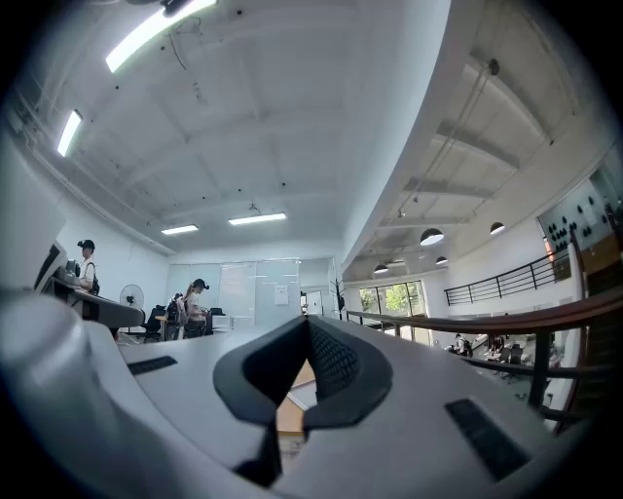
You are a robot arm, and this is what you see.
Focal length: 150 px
Distance of the surface at (275,252) from the lens, in cm?

387 cm

Tell me the distance between the camera and the surface at (205,205). Report lengths in cm.

336 cm

Which one is less deep in the scene, the surface at (272,322) or the surface at (248,249)?

the surface at (272,322)

Give me the range from the camera to the surface at (281,313). Report lengths in cm.

327 cm

Estimate, in the real 3D scene, the distance from the surface at (205,205) to the surface at (306,188). Report lengths in cm.

268 cm

Can you tell how far the surface at (306,188) is from the camera, in cm?

325 cm

